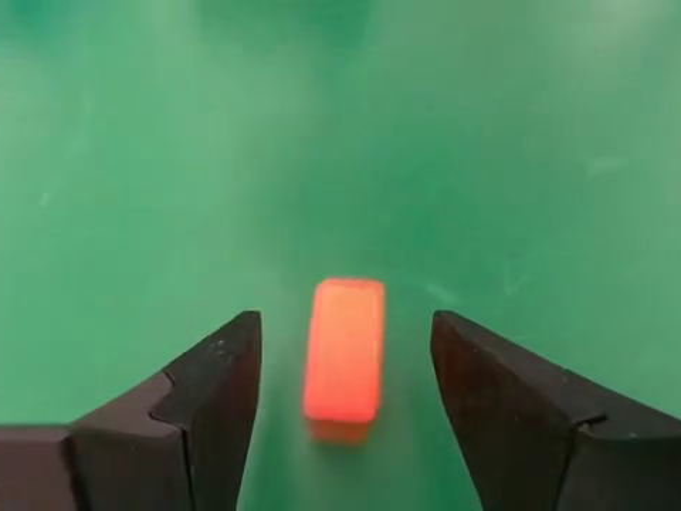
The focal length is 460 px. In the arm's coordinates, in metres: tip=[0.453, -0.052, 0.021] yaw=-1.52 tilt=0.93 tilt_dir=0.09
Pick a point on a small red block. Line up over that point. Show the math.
Small red block: pixel (345, 351)
Going straight down, the gripper lands at: (345, 339)
Gap right in the picture: about 0.000 m
Gap up in the picture: about -0.005 m
Picture right, in the arm's axes = (cos(yaw), sin(yaw)) = (cos(-1.52), sin(-1.52)) = (0.051, -0.999)
Picture up, in the arm's axes = (-sin(yaw), cos(yaw)) = (0.999, 0.051)
Move = gap right * picture right + gap up * picture up = 0.000 * (0.051, -0.999) + (-0.005) * (0.999, 0.051) = (-0.005, 0.000) m
Target = tip + move = (0.453, -0.052) + (-0.005, 0.000) = (0.448, -0.052) m
Distance to move = sqrt((-0.005)^2 + 0.000^2) = 0.005 m
Lined up already (within 0.02 m)? 0.005 < 0.02, so yes
